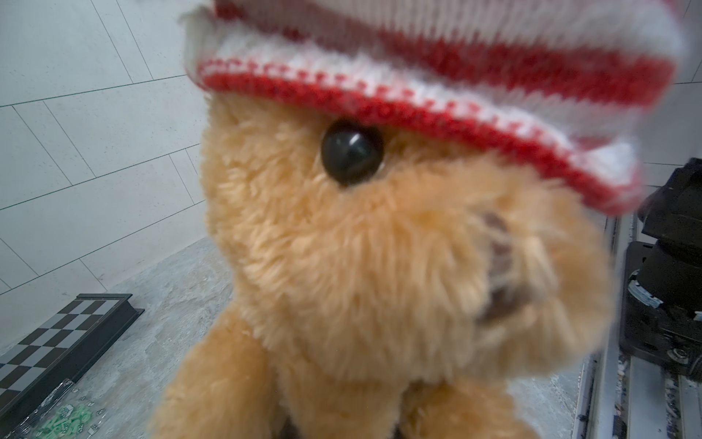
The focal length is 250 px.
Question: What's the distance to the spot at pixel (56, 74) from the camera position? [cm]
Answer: About 43 centimetres

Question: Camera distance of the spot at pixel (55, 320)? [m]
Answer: About 0.41 metres

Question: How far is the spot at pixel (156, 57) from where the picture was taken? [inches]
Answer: About 20 inches

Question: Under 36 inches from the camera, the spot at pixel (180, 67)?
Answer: Yep

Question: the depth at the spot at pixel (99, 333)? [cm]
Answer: About 38 centimetres

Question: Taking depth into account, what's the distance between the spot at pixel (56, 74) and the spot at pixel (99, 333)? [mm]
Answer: About 426 millimetres

